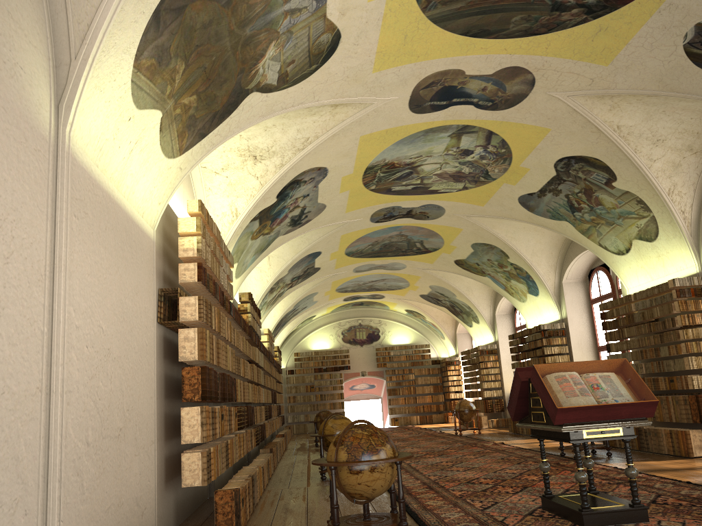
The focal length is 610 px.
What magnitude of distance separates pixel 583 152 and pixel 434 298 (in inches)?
739

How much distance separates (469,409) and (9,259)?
73.7 ft

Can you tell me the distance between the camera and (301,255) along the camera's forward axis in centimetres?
2048

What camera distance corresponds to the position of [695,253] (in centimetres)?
1395

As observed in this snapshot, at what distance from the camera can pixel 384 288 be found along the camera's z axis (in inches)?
1281

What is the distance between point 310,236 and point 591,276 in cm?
979

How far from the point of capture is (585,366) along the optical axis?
7780mm

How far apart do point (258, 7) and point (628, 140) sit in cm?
900

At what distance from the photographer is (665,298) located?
13933 millimetres

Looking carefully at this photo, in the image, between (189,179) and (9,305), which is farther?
(189,179)

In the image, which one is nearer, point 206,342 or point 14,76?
point 14,76

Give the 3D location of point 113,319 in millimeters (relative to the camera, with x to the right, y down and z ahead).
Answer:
(-2500, 467, 6396)

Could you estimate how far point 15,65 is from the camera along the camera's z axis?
15.2ft

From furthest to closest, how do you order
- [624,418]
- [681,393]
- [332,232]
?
1. [332,232]
2. [681,393]
3. [624,418]

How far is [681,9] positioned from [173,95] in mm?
7594

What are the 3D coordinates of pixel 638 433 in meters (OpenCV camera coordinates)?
(6.92, 3.82, 14.63)

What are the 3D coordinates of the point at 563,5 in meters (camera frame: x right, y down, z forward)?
(3.30, -4.20, 9.44)

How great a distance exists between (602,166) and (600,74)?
341 cm

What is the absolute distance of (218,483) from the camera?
12.9 m

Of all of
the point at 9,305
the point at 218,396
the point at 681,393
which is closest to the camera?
the point at 9,305

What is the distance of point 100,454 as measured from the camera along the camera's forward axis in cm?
577

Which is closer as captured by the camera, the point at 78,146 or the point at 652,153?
the point at 78,146

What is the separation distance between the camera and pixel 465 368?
103 feet
